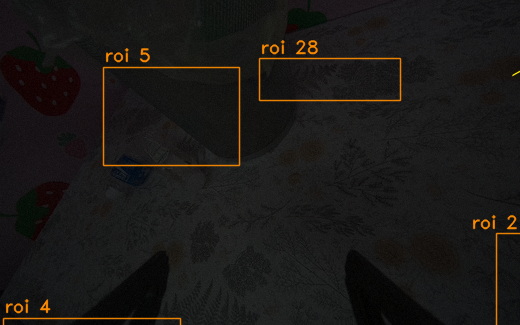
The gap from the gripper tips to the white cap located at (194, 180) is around 26.0 cm.
